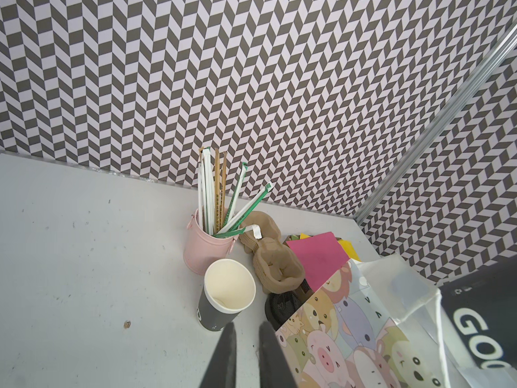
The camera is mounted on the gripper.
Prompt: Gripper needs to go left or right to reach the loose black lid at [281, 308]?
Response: Right.

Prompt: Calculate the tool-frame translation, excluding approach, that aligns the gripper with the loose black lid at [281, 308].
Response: Right by 8.6 cm and down by 31.0 cm.

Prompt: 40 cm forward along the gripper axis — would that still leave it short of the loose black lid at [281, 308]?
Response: No.

